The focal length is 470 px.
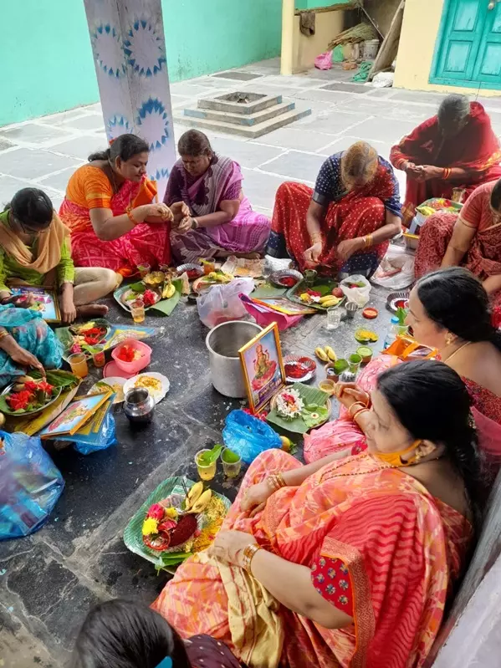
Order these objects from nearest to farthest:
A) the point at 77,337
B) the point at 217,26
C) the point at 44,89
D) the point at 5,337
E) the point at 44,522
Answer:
the point at 44,522 < the point at 5,337 < the point at 77,337 < the point at 44,89 < the point at 217,26

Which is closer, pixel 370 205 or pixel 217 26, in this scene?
pixel 370 205

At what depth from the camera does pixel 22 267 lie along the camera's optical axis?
339 centimetres

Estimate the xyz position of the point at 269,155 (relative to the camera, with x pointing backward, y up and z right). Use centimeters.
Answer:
(-734, 279, 30)

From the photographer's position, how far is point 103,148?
7896 millimetres

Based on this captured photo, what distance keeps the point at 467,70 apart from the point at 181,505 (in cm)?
1173

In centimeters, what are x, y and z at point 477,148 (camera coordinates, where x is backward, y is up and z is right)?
(-444, 176, 216)

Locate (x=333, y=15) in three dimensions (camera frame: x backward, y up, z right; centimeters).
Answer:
(-1380, 939, 244)

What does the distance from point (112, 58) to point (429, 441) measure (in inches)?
179

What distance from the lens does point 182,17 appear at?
11643 mm

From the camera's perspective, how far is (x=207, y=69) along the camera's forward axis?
13157 millimetres

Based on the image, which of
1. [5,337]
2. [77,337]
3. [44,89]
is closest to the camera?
[5,337]

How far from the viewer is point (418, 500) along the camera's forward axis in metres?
1.21

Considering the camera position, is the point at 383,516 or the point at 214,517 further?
the point at 214,517

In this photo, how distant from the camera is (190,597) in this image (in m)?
1.60

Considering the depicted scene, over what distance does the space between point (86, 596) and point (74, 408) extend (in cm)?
100

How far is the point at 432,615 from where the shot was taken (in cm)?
119

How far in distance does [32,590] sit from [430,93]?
40.4ft

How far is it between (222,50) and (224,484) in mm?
14067

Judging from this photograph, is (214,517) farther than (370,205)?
No

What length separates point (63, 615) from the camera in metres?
1.95

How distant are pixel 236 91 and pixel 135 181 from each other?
7683 mm

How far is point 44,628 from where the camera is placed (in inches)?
75.4
